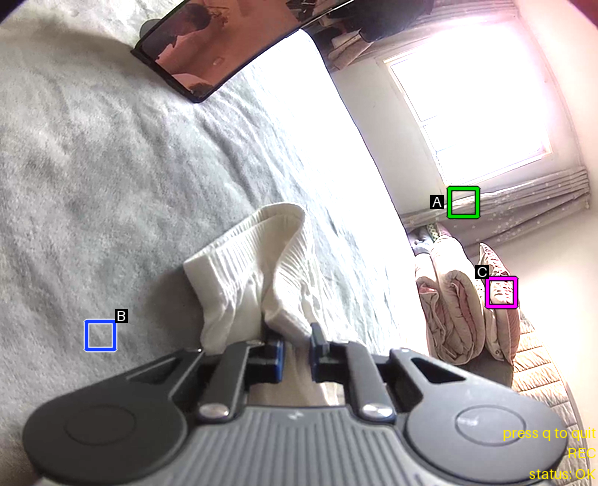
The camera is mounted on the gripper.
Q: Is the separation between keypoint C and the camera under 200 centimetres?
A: yep
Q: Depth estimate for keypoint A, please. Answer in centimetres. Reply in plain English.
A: I'd say 212.1 centimetres.
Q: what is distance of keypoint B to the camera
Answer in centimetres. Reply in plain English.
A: Somewhere near 8.0 centimetres.
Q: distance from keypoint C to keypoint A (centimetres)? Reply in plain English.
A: My estimate is 135.2 centimetres.
